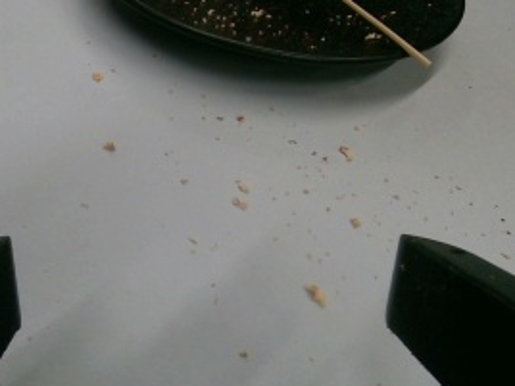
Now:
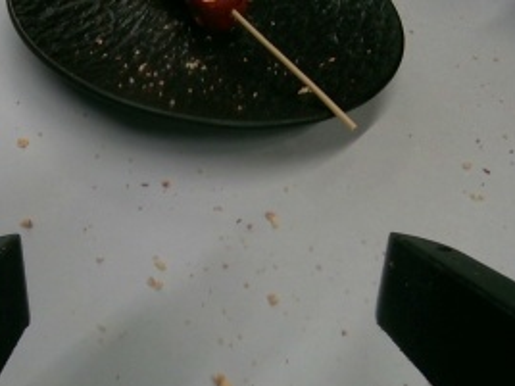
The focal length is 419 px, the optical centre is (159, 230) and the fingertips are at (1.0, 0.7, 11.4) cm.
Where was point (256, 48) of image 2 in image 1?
[318, 3]
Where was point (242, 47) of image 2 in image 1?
[304, 2]
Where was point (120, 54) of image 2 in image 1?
[187, 0]
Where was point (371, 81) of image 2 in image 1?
[437, 29]
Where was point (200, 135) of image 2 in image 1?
[268, 78]
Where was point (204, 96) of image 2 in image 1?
[275, 38]
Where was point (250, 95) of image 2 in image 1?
[319, 39]
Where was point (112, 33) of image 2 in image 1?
out of view
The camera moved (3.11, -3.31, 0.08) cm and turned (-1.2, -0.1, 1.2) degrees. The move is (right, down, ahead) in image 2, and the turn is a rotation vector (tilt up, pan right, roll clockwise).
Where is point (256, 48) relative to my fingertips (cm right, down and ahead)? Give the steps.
Match in image 1: (318, 3)
Lens distortion: small
Corrected for the turn = (318, 3) rotated by (1.2, 0.1, -1.2) degrees = (316, -12)
Parallax in x = 316 − 256 = 60 px
Pixels from centre = 316 − 159 = 157 px
Depth = (focal length × move right − pixels from centre × move ahead) ÷ parallax = (419 × 3.11 − 157 × 0.08) ÷ 60 = (1303.09 − 12.56) ÷ 60 = 1290.53 ÷ 60 = 21.5 cm
Right of the camera = (x − centre x) × depth ÷ focal length = (256 − 159) × 21.5 ÷ 419 = 5.0 cm
Down from the camera = (y − centre y) × depth ÷ focal length = (48 − 230) × 21.5 ÷ 419 = -9.3 cm
Offset = (right, down, depth) − fingertips = (5.0, -9.3, 21.5) − (1.0, 0.7, 11.4) = (4.0, -10.0, 10.1) cm
Would closing now pinch that exact spot? no
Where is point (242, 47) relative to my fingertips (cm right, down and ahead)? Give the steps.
Match in image 1: (304, 2)
Lens distortion: small
Corrected for the turn = (304, 2) rotated by (1.2, 0.1, -1.2) degrees = (302, -13)
Parallax in x = 302 − 242 = 60 px
Pixels from centre = 302 − 159 = 143 px
Depth = (focal length × move right − pixels from centre × move ahead) ÷ parallax = (419 × 3.11 − 143 × 0.08) ÷ 60 = (1303.09 − 11.44) ÷ 60 = 1291.65 ÷ 60 = 21.5 cm
Right of the camera = (x − centre x) × depth ÷ focal length = (242 − 159) × 21.5 ÷ 419 = 4.3 cm
Down from the camera = (y − centre y) × depth ÷ focal length = (47 − 230) × 21.5 ÷ 419 = -9.4 cm
Offset = (right, down, depth) − fingertips = (4.3, -9.4, 21.5) − (1.0, 0.7, 11.4) = (3.3, -10.1, 10.1) cm
Would closing now pinch that exact spot? no
